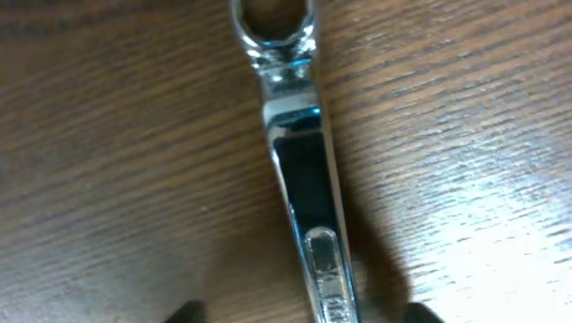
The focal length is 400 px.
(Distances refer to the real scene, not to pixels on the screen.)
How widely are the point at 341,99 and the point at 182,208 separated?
0.043 meters

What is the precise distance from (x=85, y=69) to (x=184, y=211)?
0.035m

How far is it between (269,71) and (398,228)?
45mm

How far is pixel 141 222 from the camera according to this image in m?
0.093

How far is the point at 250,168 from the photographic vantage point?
8.8cm

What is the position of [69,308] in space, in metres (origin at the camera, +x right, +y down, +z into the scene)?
(-0.054, 0.037, 0.101)

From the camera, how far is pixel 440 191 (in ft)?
0.286

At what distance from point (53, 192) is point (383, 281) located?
0.079 m

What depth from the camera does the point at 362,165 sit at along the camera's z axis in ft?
0.283

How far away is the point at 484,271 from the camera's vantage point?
0.305 ft

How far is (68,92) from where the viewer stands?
0.084 meters

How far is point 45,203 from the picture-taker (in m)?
0.092

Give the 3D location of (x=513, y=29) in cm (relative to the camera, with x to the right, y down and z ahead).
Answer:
(4.5, -2.6, 7.7)

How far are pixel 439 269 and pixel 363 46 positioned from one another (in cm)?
5.5

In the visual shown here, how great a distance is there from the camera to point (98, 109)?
8.5 centimetres

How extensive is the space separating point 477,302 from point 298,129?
63 millimetres

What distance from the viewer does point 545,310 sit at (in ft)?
0.313

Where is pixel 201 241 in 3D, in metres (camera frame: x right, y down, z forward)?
(-0.019, 0.019, 0.094)
